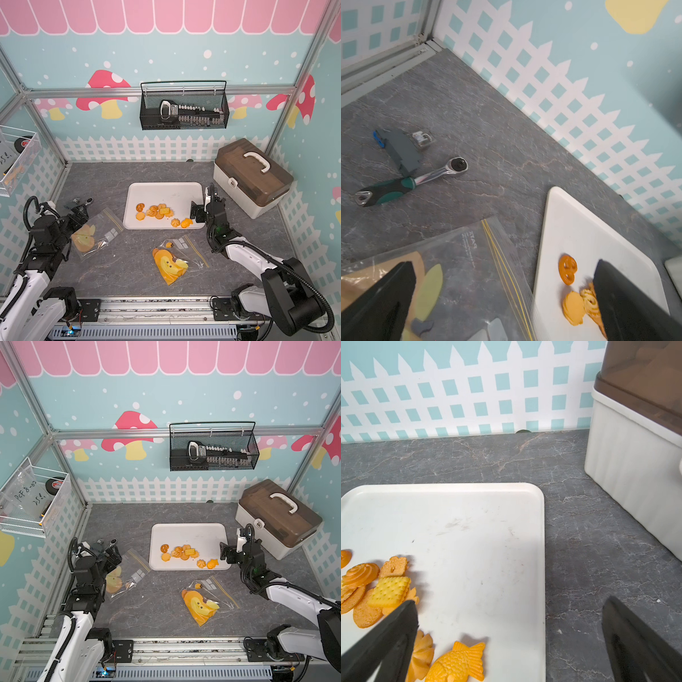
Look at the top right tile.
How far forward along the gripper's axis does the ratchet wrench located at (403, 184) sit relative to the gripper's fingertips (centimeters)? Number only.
14.1
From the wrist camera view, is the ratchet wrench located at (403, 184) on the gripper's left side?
Yes.
